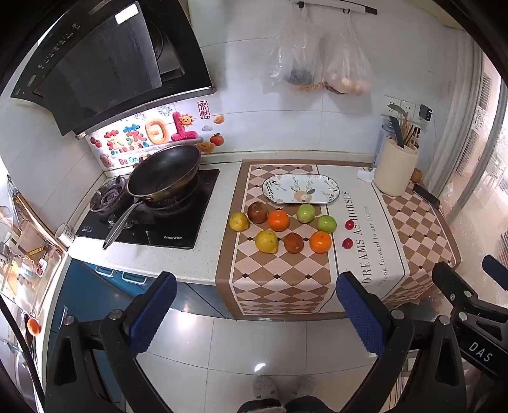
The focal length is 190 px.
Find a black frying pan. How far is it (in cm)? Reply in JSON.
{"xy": [161, 175], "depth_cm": 72.8}
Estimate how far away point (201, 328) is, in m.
1.08
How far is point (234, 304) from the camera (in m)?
0.60
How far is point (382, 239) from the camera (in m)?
0.52
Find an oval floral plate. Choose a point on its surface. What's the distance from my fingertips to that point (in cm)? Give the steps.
Where the fingertips would meet: pixel (255, 266), depth: about 13.1 cm
Oval floral plate: pixel (288, 188), depth: about 69.7 cm
Forward = object depth - fingertip depth = 69.7 - 13.1 = 56.6 cm
Right of the fingertips: about 12.1 cm
Down from the fingertips: about -13.5 cm
Distance = sqrt(forward^2 + right^2 + down^2) = sqrt(56.6^2 + 12.1^2 + (-13.5)^2) = 59.4 cm
